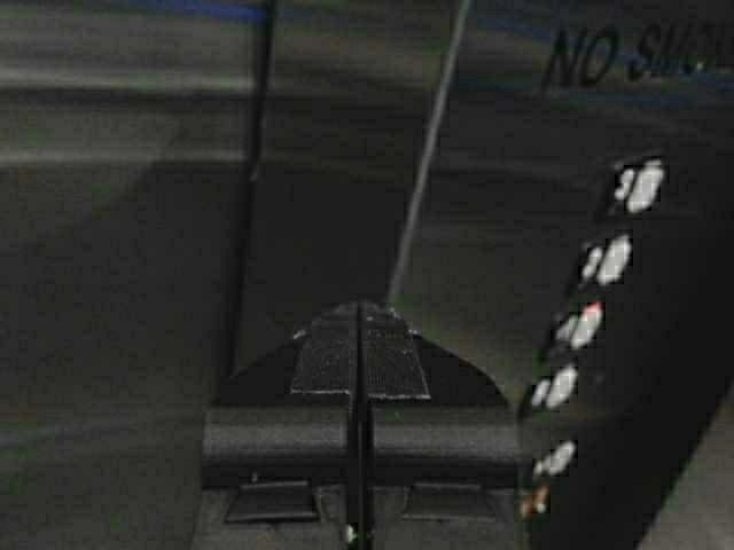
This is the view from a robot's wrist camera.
Q: Along the viewing direction, how far away is the spot at pixel 366,75 (inches)?
A: 9 inches
Q: How far away does the spot at pixel 374,135 sit from the point where this was shot (inches)?
A: 9 inches
Q: Verify: the spot at pixel 555,204 has smaller depth from the camera than the spot at pixel 415,30.
A: No
Q: please estimate depth for the spot at pixel 396,75
Report lengths in inches.
A: 8 inches
Q: Which is at less depth: the spot at pixel 500,226 or the spot at pixel 583,481?
A: The spot at pixel 500,226
